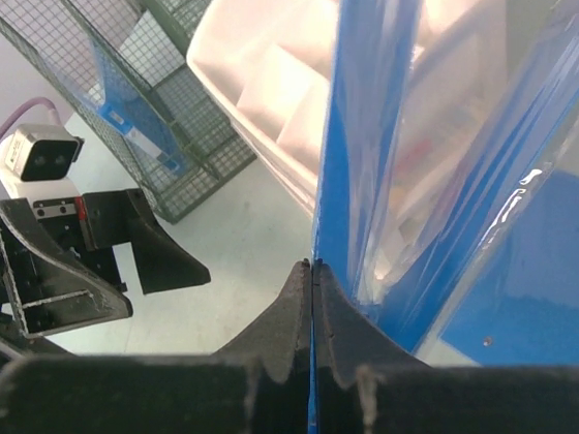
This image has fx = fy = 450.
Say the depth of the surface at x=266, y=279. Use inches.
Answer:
Roughly 21.6 in from the viewpoint.
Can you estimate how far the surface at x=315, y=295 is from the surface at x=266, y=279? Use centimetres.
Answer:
44.2 cm or so.
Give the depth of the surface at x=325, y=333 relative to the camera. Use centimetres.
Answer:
About 8.8 cm from the camera.
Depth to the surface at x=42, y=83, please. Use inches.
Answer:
The camera is 36.4 in from the surface at x=42, y=83.
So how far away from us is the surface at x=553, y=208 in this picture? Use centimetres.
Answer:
The depth is 44.3 cm.
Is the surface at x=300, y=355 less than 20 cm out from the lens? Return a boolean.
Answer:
True
